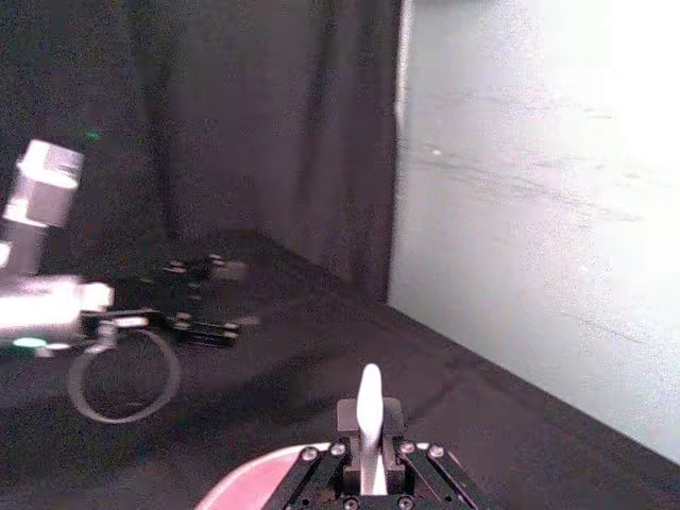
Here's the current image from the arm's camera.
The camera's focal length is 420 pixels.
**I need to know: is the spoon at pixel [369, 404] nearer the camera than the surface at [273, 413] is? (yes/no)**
Yes.

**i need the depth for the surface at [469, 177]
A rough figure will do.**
81 cm from the camera.

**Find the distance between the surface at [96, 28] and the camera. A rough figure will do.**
64 cm, roughly.

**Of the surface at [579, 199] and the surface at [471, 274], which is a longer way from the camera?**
Probably the surface at [471, 274].

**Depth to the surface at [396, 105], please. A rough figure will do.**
Approximately 87 cm.

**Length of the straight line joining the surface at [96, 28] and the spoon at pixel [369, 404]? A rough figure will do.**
~74 cm

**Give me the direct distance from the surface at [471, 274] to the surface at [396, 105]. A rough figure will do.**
My estimate is 38 cm.

